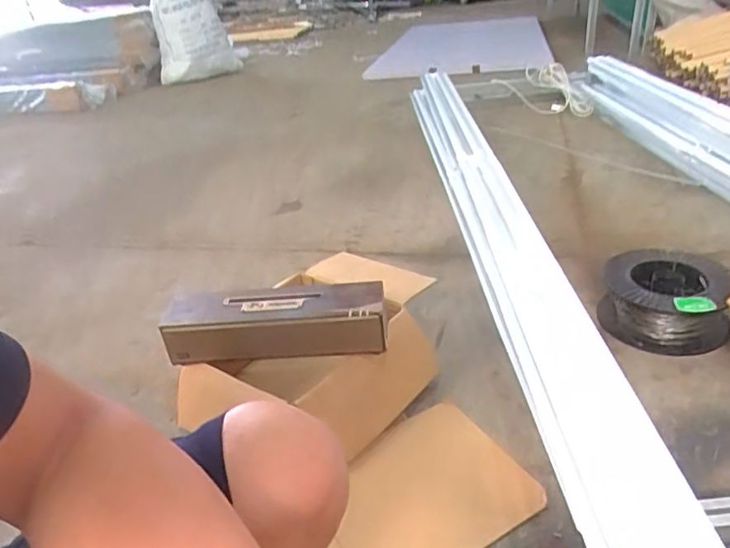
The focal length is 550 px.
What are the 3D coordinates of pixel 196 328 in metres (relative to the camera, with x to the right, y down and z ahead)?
(-0.297, 0.095, 0.968)

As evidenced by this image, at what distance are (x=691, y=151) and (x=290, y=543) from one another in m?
1.929

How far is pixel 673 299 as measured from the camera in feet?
3.375

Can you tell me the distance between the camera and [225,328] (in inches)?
38.12

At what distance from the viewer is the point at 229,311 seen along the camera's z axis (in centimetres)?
100.0

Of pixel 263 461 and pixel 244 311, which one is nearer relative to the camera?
pixel 263 461

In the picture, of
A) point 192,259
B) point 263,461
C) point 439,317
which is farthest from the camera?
point 192,259

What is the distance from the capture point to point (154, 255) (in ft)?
6.145

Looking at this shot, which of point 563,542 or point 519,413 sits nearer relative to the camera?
point 563,542

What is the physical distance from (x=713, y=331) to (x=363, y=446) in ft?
2.350

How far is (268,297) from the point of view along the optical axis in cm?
100.1

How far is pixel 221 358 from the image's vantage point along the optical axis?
968mm

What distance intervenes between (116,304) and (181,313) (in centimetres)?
64.3

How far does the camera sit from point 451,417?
969mm

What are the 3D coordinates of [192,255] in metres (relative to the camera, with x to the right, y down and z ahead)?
(-0.575, -0.062, 1.839)

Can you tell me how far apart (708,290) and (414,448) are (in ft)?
2.214

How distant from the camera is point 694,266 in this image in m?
1.205

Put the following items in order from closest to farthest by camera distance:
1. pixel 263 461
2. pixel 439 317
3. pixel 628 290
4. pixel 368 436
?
pixel 263 461 → pixel 368 436 → pixel 628 290 → pixel 439 317

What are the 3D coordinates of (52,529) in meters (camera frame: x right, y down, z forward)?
(-0.174, 0.142, 0.306)

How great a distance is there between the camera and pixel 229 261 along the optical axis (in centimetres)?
177.5

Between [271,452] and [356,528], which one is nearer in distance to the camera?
[271,452]

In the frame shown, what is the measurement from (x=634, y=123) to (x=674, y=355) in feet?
6.114

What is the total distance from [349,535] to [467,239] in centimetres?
87.8
